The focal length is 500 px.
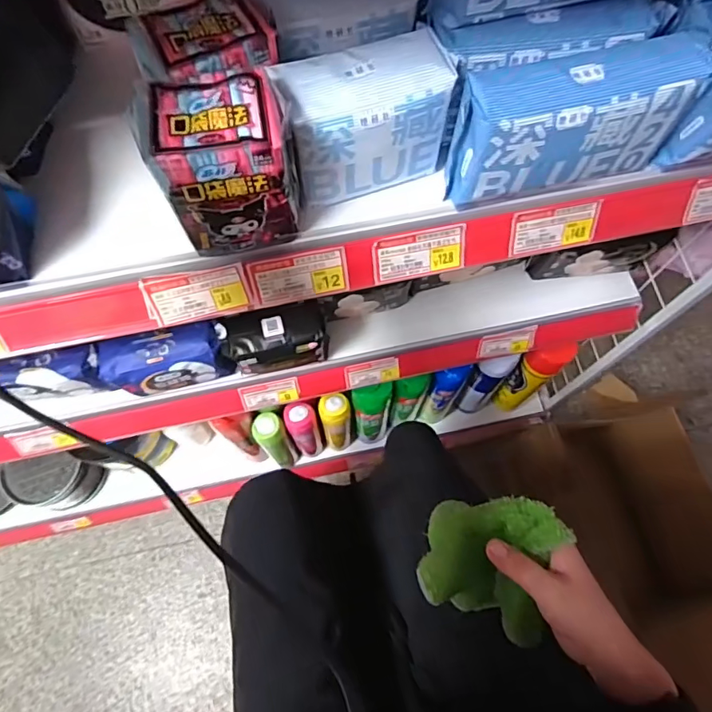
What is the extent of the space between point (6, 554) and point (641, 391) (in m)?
1.397

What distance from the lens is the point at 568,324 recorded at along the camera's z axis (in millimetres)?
728

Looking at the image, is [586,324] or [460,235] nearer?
[460,235]

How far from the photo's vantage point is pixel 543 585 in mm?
372

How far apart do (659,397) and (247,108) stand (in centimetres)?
115.2

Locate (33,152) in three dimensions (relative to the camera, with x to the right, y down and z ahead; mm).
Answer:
(-253, -159, 389)

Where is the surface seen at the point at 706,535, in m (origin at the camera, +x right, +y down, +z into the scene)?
(0.628, 0.322, 0.891)

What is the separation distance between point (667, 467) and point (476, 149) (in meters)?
0.857

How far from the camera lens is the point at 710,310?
1.174 meters

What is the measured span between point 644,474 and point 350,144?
3.065 feet

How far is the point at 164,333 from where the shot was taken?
538mm

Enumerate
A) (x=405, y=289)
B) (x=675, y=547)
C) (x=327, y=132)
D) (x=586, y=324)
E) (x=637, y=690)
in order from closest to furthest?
(x=327, y=132) → (x=637, y=690) → (x=405, y=289) → (x=586, y=324) → (x=675, y=547)

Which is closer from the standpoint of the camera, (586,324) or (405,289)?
(405,289)

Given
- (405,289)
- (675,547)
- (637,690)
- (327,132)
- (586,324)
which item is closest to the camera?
(327,132)

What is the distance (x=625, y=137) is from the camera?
1.129ft

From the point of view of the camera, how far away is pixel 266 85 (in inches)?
11.17

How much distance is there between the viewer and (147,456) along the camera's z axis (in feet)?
2.811

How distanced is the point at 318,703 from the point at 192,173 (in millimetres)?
461

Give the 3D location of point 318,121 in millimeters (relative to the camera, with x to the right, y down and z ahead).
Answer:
(-23, -143, 303)

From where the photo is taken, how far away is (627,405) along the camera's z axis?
977 millimetres

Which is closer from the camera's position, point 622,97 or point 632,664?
point 622,97

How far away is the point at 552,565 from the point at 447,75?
0.364 m

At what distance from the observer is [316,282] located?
38.9 cm
